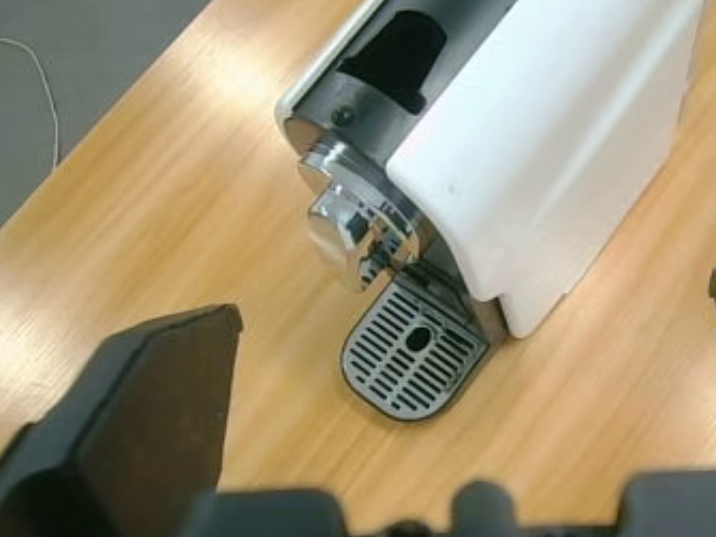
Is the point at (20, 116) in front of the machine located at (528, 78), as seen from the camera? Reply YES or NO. NO
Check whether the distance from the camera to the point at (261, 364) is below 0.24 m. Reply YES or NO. NO
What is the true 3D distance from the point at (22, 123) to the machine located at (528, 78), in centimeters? 182
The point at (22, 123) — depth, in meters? 1.81
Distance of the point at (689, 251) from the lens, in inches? 16
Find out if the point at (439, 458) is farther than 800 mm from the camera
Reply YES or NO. NO
